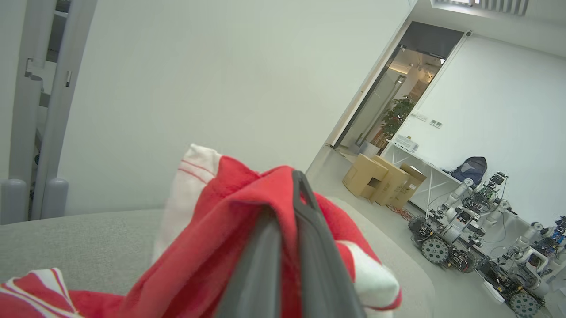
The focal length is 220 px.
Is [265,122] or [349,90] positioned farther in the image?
[349,90]

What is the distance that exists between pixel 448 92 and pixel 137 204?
3.911m

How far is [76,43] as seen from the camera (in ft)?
1.302

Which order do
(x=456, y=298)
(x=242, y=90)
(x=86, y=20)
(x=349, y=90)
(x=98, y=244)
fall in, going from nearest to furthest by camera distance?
(x=98, y=244)
(x=86, y=20)
(x=242, y=90)
(x=349, y=90)
(x=456, y=298)

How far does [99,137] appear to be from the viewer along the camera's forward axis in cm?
51.2

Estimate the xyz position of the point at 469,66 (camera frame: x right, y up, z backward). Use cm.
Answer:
(261.9, 128.3, -294.2)

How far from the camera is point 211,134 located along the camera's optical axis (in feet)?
2.292

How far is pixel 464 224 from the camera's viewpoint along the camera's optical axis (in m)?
2.055

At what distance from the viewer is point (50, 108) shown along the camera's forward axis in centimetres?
43.0

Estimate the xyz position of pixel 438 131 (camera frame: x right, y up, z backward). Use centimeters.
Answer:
(230.5, 38.5, -315.4)

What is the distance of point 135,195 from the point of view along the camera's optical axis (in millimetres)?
662

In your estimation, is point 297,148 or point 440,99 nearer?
point 297,148

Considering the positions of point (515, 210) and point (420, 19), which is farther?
point (420, 19)

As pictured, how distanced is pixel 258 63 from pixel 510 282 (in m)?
3.183

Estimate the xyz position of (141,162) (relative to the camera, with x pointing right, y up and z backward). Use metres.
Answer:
(-0.399, -0.015, -0.614)

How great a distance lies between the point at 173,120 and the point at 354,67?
2.468 ft

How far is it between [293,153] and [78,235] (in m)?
0.820

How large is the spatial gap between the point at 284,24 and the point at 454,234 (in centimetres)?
245.5

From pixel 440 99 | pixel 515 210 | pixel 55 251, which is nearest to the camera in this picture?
pixel 55 251

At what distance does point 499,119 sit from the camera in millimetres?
2740

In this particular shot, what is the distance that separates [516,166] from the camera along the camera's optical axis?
2.611 meters

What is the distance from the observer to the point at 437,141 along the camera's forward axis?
316.3cm

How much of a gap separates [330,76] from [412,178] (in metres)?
2.457
